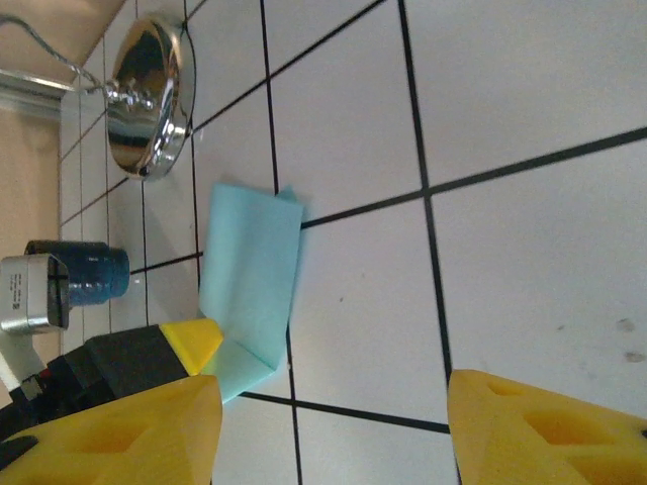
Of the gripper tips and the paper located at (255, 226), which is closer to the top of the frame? the paper located at (255, 226)
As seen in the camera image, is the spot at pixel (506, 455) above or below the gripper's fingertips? below
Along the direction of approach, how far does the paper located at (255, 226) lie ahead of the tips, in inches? 7
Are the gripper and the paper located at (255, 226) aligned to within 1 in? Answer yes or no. no
